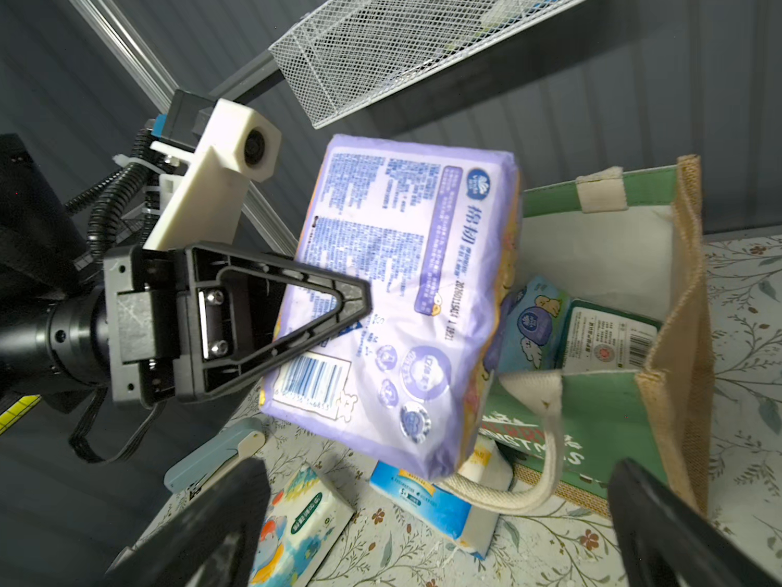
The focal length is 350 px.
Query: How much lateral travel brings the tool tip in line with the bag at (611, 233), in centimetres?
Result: 15 centimeters to the right
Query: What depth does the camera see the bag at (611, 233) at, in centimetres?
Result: 32 centimeters
